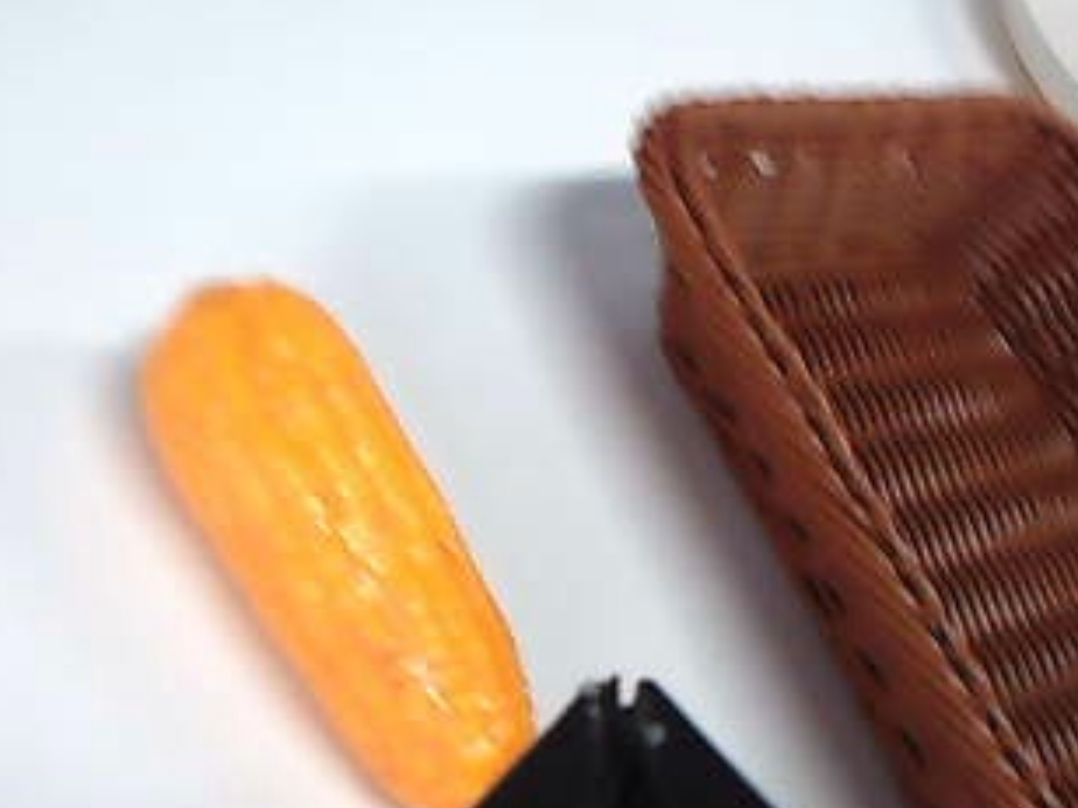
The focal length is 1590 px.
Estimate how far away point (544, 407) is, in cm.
42.5
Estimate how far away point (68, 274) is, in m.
0.38
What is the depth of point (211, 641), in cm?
34.5
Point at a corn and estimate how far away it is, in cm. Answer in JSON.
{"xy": [288, 456], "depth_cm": 32.2}
